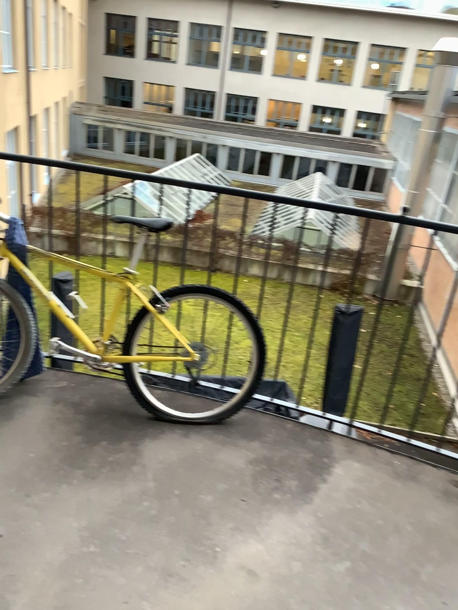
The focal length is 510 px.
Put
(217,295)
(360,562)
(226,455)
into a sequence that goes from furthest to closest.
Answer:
(217,295)
(226,455)
(360,562)

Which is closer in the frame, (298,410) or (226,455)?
(226,455)

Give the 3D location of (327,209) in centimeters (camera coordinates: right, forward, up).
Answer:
(40, 208, 36)

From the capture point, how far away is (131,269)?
7.32 feet

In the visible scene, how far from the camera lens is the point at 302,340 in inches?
90.7

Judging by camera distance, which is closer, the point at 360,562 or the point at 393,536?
the point at 360,562

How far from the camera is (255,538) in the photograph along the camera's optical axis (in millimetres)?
1729

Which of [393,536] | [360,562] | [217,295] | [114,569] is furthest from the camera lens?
[217,295]

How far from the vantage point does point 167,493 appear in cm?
187

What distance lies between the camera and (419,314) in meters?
2.12

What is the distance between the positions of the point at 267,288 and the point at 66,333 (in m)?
1.00

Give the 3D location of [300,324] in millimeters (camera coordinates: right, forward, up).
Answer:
(326, 2283, -116)

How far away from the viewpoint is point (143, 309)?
88.3 inches

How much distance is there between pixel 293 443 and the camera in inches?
87.4

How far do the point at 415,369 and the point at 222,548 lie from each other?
109 centimetres

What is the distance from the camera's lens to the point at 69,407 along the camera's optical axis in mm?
2260

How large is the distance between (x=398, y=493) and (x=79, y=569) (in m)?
1.22

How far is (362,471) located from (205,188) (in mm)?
1359

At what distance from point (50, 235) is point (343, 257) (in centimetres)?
131

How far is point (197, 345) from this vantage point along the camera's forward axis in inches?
89.4

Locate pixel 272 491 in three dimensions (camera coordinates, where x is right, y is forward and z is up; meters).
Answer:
(0.17, 1.94, -0.74)

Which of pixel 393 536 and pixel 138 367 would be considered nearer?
pixel 393 536

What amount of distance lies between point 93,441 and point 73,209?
3.37 feet
